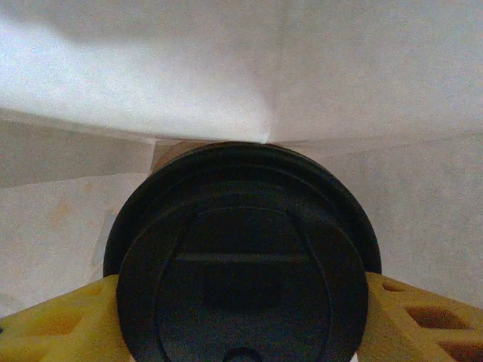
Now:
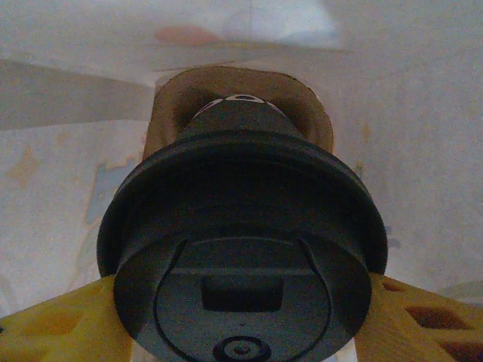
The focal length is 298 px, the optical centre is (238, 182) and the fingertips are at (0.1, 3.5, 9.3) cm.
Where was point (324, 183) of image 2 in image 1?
[316, 190]
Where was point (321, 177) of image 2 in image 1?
[313, 185]
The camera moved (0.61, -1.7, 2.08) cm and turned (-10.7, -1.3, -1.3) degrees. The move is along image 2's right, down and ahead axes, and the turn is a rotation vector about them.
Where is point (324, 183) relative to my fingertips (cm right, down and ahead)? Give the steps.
Same point in image 1: (316, 190)
Lens distortion: small
With the camera's turn undone = (316, 190) rotated by (10.7, 1.3, 1.3) degrees = (325, 136)
Disparity in y = 136 - 183 = -47 px
Pixels from centre = 136 - 182 = -46 px
Depth = (focal length × move down - pixels from centre × move ahead) / disparity = (298 × (-1.7) - (-46) × 2.08) / (-47) = (-506.6 - (-95.68)) / (-47) = -410.92 / (-47) = 8.7 cm
Right of the camera = (x - centre x) × depth / focal length = (324 - 238) × 8.7 / 298 = 2.5 cm
Down from the camera = (y - centre y) × depth / focal length = (183 - 182) × 8.7 / 298 = 0.0 cm
Offset = (right, down, depth) - fingertips = (2.5, 0.0, 8.7) - (0.1, 3.5, 9.3) = (2.4, -3.5, -0.6) cm
Is that point where the fingertips would close? no
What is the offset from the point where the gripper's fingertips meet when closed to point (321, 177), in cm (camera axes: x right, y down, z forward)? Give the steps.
Same point in image 1: (313, 185)
Lens distortion: small
With the camera's turn undone = (313, 185) rotated by (10.7, 1.3, 1.3) degrees = (322, 130)
Disparity in y = 130 - 177 = -47 px
Pixels from centre = 130 - 182 = -52 px
Depth = (focal length × move down - pixels from centre × move ahead) / disparity = (298 × (-1.7) - (-52) × 2.08) / (-47) = (-506.6 - (-108.16)) / (-47) = -398.44 / (-47) = 8.5 cm
Right of the camera = (x - centre x) × depth / focal length = (321 - 238) × 8.5 / 298 = 2.4 cm
Down from the camera = (y - centre y) × depth / focal length = (177 - 182) × 8.5 / 298 = -0.1 cm
Offset = (right, down, depth) - fingertips = (2.4, -0.1, 8.5) - (0.1, 3.5, 9.3) = (2.3, -3.6, -0.8) cm
Is that point where the fingertips would close? no
